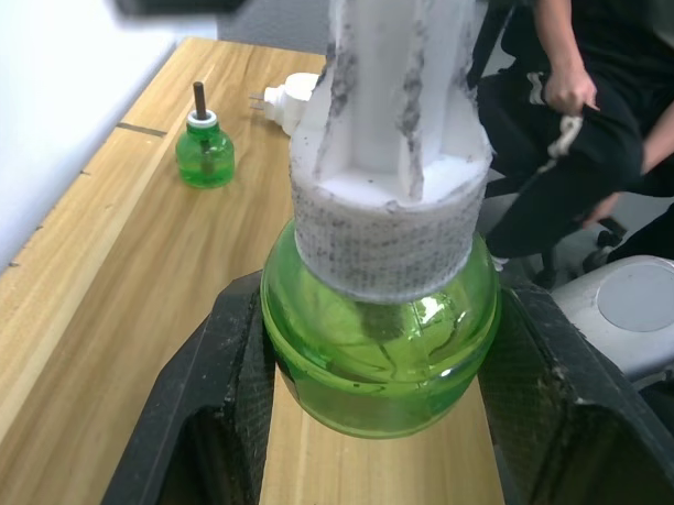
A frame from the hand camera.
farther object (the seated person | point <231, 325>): The seated person
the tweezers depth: Can't see any tweezers
